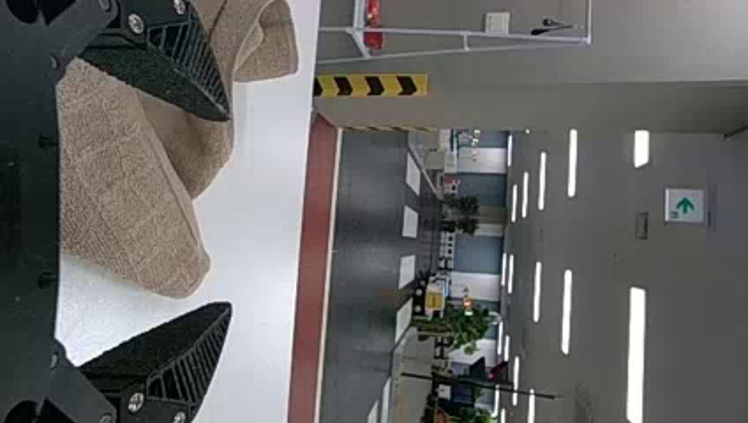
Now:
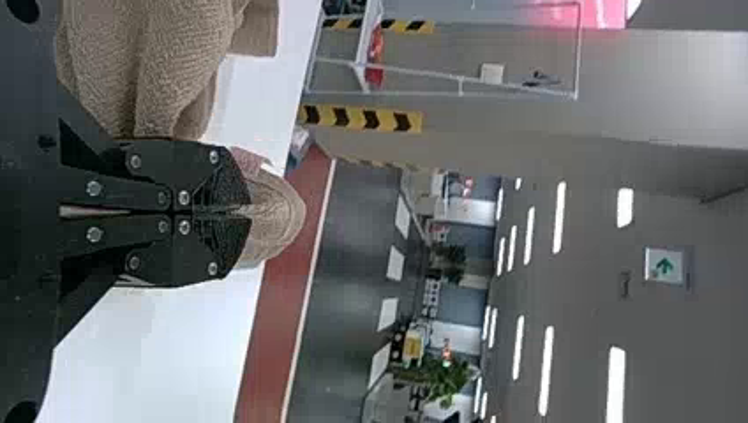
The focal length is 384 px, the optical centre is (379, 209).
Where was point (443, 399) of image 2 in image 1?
[467, 345]
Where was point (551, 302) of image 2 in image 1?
[569, 246]
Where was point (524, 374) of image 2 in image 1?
[545, 316]
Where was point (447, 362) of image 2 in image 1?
[468, 311]
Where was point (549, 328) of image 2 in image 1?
[567, 272]
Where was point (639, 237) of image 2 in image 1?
[657, 176]
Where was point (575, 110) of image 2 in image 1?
[587, 56]
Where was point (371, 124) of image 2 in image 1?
[375, 90]
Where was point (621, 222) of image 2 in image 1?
[638, 162]
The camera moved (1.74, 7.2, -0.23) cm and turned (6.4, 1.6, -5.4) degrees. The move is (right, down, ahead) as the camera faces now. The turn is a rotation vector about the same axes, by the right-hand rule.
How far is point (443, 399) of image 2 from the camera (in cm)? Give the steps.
In image 1: (467, 345)
Lens distortion: small
With the camera's turn undone = (467, 345) rotated by (-6.4, -1.6, 5.4) degrees = (444, 402)
Shift in y = 402 − 399 = 3 px, too small to triangulate
Depth by eye ≈ 869.7 cm
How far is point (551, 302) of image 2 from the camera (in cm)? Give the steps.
In image 1: (569, 246)
Lens distortion: small
With the camera's turn undone = (569, 246) rotated by (-6.4, -1.6, 5.4) degrees = (553, 307)
Shift in y = 307 − 302 = 5 px, too small to triangulate
Depth by eye ≈ 642.2 cm
